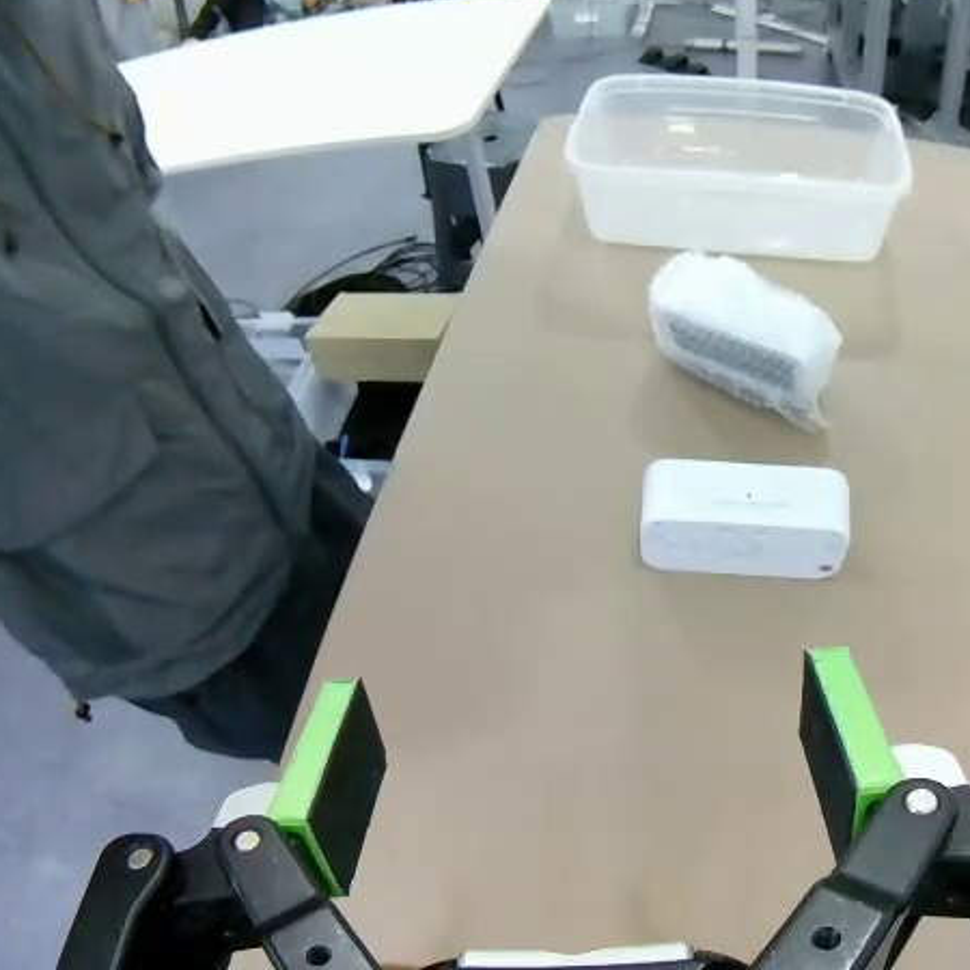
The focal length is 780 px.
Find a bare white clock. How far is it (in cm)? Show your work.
Pixel: (744, 520)
Opposite edges: (640, 513), (849, 525)
Size in pixels = √((849 - 640)² + (525 - 513)²) = 209 px
True size ≈ 13.3 cm
Distance = focal length · true size / size in pixels = 780 · 13.3 / 209 = 49.6 cm
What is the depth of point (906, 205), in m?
0.785
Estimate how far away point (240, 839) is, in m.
0.088
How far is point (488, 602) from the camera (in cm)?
53.8
